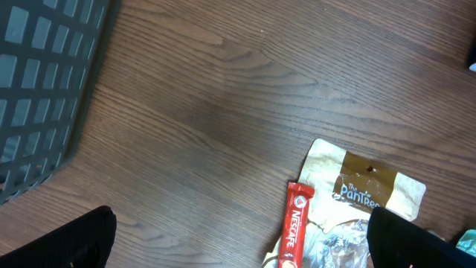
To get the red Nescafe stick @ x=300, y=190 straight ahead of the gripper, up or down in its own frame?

down

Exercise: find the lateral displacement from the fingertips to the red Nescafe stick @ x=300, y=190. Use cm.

right by 7.8 centimeters

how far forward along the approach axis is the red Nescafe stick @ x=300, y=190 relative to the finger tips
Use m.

0.175 meters

